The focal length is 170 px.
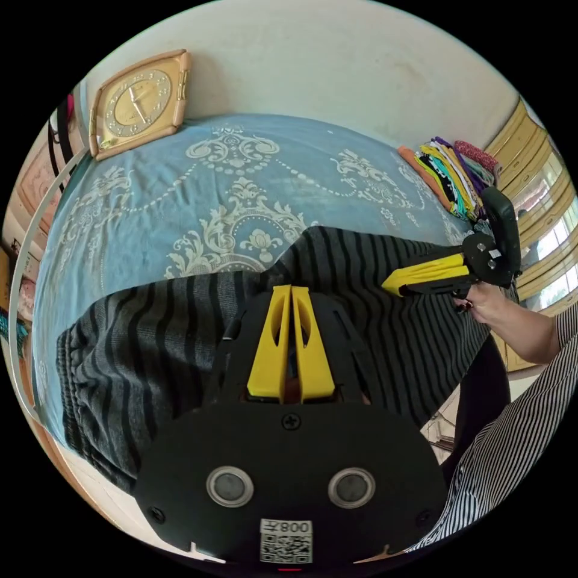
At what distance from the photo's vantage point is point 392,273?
0.24 metres

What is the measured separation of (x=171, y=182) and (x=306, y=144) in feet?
1.28

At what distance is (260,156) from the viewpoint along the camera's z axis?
32.9 centimetres

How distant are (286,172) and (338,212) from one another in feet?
0.49

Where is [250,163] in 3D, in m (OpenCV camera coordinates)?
(-0.092, -0.299, 0.313)

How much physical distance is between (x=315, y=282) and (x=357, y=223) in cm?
19.9

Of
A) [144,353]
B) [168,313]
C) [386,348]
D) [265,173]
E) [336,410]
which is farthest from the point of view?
[265,173]

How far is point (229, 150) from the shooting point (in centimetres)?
31.6

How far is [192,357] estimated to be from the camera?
0.13 metres

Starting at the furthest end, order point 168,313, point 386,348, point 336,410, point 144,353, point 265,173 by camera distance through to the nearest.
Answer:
point 265,173
point 386,348
point 168,313
point 144,353
point 336,410

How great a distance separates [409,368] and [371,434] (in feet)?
0.80

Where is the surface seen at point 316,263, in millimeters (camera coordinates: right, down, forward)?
(33, -41, 219)

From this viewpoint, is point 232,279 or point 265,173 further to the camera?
point 265,173

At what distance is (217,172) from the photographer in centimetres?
28.4

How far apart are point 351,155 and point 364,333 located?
582 mm

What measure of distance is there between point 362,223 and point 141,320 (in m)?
0.40

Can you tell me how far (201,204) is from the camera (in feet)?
0.83

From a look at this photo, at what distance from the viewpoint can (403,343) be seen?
22.8cm

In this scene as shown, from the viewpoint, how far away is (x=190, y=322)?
148 mm

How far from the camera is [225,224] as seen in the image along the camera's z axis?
0.816 ft

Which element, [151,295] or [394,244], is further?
[394,244]

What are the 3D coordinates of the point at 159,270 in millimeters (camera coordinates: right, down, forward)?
(-193, -35, 202)
